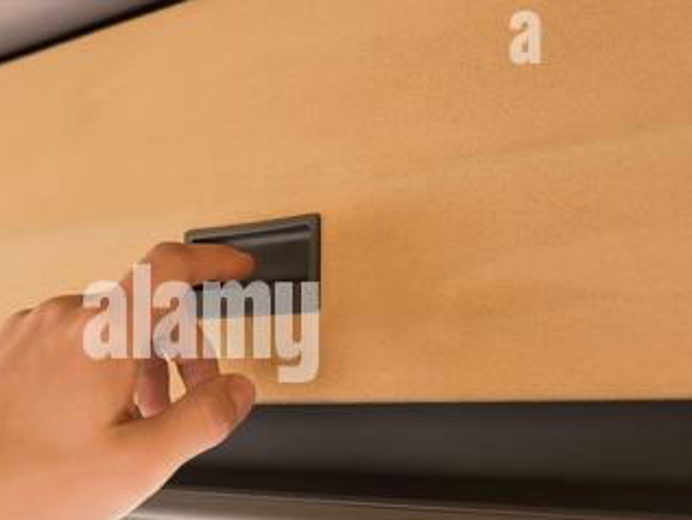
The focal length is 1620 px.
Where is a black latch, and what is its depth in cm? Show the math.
Location: (273, 256)
Endpoints: (184, 239), (319, 265)
Apparent size = √((319 − 184)² + (265 − 239)²) = 137 px
Physical size ≈ 7.0 cm
Distance = focal length × physical size / apparent size = 1620 × 7.0 / 137 = 82.8 cm
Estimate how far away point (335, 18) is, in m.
0.809
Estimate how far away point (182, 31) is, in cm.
88.4
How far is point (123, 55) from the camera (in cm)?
92.0
